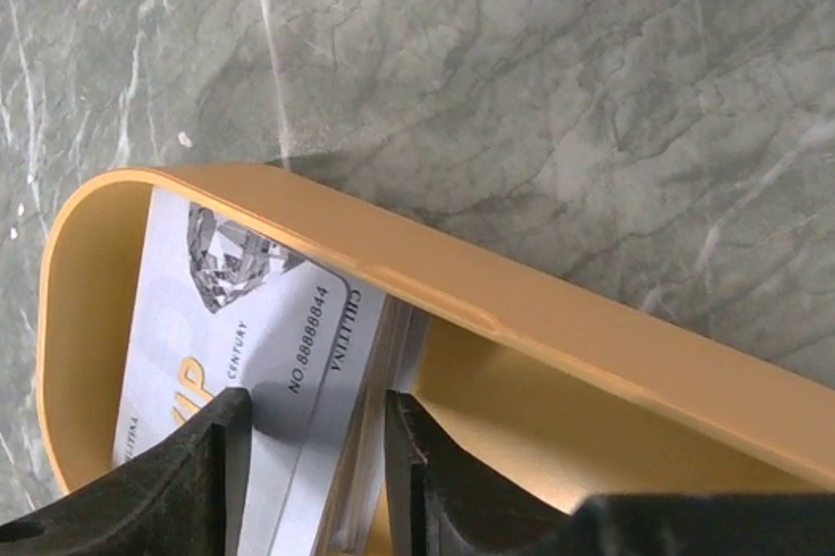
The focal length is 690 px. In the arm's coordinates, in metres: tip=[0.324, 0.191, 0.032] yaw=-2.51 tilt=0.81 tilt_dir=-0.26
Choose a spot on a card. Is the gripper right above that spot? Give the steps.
Card: pixel (236, 311)
Going straight down, the gripper lands at: (318, 410)
Error right in the picture ~ -0.016 m
Error up in the picture ~ 0.022 m
Picture right, in the arm's axes = (cos(yaw), sin(yaw)) = (cos(-2.51), sin(-2.51)) = (-0.807, -0.590)
Picture up, in the arm's axes = (-sin(yaw), cos(yaw)) = (0.590, -0.807)
Move = error right * picture right + error up * picture up = -0.016 * (-0.807, -0.590) + 0.022 * (0.590, -0.807) = (0.026, -0.008) m
New position = tip + move = (0.324, 0.191) + (0.026, -0.008) = (0.350, 0.183) m
Distance to move = sqrt(0.026**2 + (-0.008)**2) = 0.027 m
Lined up (within 0.02 m)? 0.027 >= 0.02, so no
